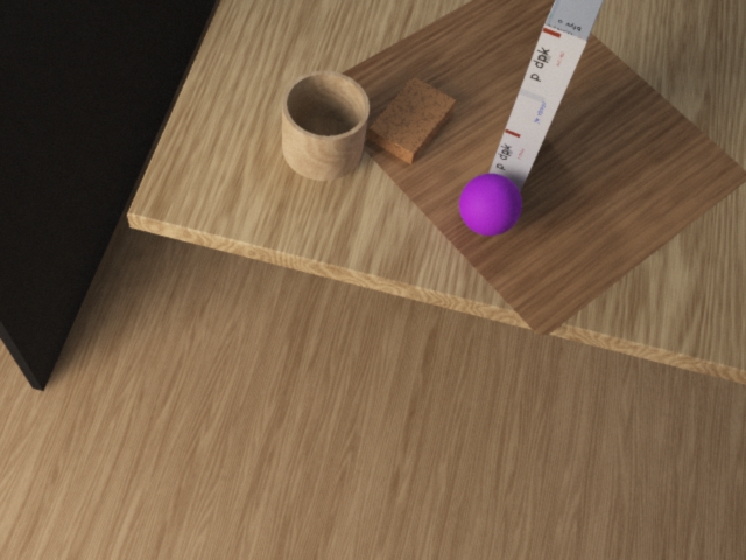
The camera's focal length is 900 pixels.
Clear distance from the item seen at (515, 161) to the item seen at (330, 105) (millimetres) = 143
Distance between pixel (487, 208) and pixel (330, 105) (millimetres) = 225
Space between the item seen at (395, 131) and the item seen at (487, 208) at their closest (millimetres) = 74
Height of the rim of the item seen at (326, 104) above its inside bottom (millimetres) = 73
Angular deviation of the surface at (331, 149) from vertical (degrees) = 0
